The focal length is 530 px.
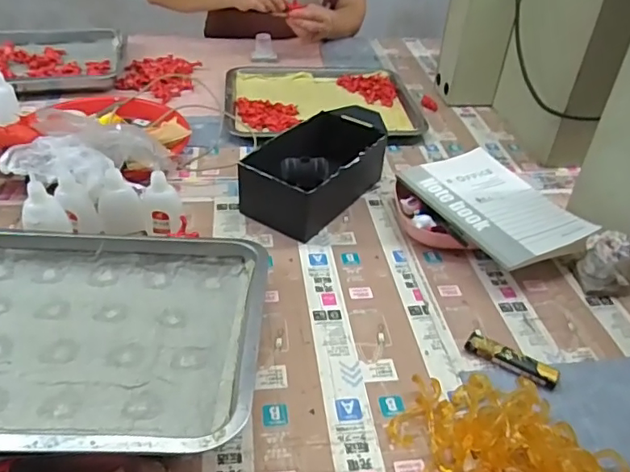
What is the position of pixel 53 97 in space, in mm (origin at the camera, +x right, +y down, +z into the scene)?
(-411, -217, 828)

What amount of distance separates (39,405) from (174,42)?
859mm

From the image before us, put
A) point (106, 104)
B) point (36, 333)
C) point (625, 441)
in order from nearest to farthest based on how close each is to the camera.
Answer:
point (625, 441) < point (36, 333) < point (106, 104)

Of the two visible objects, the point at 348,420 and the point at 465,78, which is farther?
the point at 465,78

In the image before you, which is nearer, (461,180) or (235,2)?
(461,180)

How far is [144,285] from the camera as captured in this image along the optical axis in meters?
0.522

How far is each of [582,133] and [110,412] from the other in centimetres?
62.8

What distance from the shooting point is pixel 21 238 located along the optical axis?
1.751ft

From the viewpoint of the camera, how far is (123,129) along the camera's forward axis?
593mm

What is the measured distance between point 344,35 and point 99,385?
0.879 metres

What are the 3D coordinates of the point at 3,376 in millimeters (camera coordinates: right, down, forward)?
(-245, 111, 415)

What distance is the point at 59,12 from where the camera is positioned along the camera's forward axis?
75.91 inches

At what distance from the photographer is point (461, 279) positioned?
1.835 feet

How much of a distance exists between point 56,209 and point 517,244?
1.554 feet

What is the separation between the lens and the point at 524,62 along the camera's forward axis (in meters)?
0.761

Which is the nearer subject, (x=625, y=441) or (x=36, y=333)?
(x=625, y=441)

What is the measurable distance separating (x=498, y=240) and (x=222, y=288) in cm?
29.0

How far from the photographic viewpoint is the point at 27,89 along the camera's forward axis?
832 mm

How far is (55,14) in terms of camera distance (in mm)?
1918

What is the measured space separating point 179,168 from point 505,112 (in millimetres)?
512

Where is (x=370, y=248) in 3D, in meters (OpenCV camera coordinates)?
(0.063, 0.014, 0.594)

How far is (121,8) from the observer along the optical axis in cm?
201.1

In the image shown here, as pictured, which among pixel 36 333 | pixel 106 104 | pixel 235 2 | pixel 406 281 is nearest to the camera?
pixel 36 333
